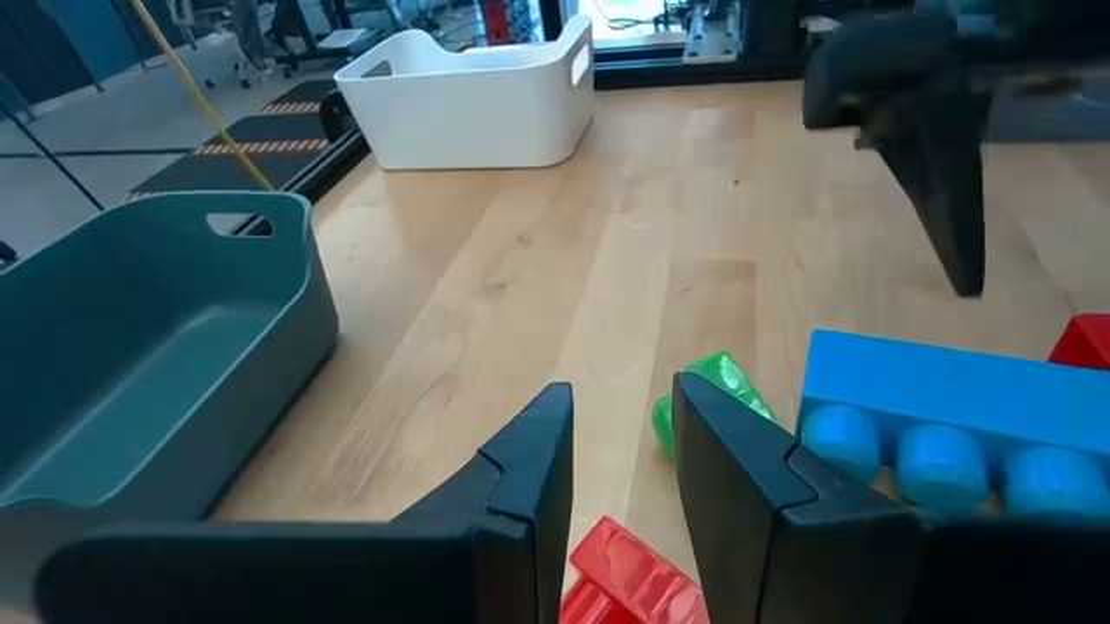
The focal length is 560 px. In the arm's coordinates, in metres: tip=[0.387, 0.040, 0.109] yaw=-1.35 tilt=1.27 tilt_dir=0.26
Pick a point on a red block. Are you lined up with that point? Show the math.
Red block: pixel (1081, 349)
Going straight down, the gripper lands at: (635, 606)
Gap right in the image ≈ 0.179 m
Gap up in the image ≈ 0.087 m
Image right, in the arm's axes = (cos(yaw), sin(yaw)) = (cos(-1.35), sin(-1.35)) = (0.219, -0.976)
Image up, in the arm's axes = (-sin(yaw), cos(yaw)) = (0.976, 0.219)
Move = gap right × image right + gap up × image up = 0.179 × (0.219, -0.976) + 0.087 × (0.976, 0.219) = (0.124, -0.156) m
New position = tip + move = (0.387, 0.040) + (0.124, -0.156) = (0.511, -0.116) m
Distance to move = √(0.124² + (-0.156)²) = 0.199 m
Lined up (within 0.02 m)? 0.199 ≥ 0.02, so no
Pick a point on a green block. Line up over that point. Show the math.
Green block: pixel (725, 370)
Going straight down, the gripper lands at: (635, 606)
Gap right in the image ≈ 0.044 m
Gap up in the image ≈ 0.085 m
Image right, in the arm's axes = (cos(yaw), sin(yaw)) = (cos(-1.35), sin(-1.35)) = (0.219, -0.976)
Image up, in the arm's axes = (-sin(yaw), cos(yaw)) = (0.976, 0.219)
Move = gap right × image right + gap up × image up = 0.044 × (0.219, -0.976) + 0.085 × (0.976, 0.219) = (0.093, -0.024) m
New position = tip + move = (0.387, 0.040) + (0.093, -0.024) = (0.480, 0.016) m
Distance to move = √(0.093² + (-0.024)²) = 0.096 m
Lined up already (within 0.02 m)? 0.096 ≥ 0.02, so no
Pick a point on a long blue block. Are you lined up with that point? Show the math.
Long blue block: pixel (980, 422)
Going straight down, the gripper lands at: (635, 606)
Gap right in the image ≈ 0.121 m
Gap up in the image ≈ 0.053 m
Image right, in the arm's axes = (cos(yaw), sin(yaw)) = (cos(-1.35), sin(-1.35)) = (0.219, -0.976)
Image up, in the arm's axes = (-sin(yaw), cos(yaw)) = (0.976, 0.219)
Move = gap right × image right + gap up × image up = 0.121 × (0.219, -0.976) + 0.053 × (0.976, 0.219) = (0.078, -0.106) m
New position = tip + move = (0.387, 0.040) + (0.078, -0.106) = (0.465, -0.066) m
Distance to move = √(0.078² + (-0.106)²) = 0.132 m
Lined up (within 0.02 m)? 0.132 ≥ 0.02, so no
